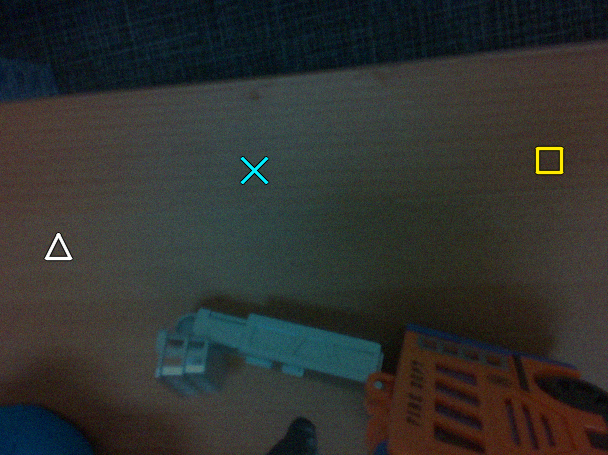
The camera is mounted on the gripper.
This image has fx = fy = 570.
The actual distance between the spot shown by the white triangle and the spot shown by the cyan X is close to 7 centimetres.
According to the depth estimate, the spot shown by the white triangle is 18 centimetres from the camera.
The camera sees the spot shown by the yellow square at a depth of 15 centimetres.
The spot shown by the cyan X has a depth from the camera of 16 centimetres.
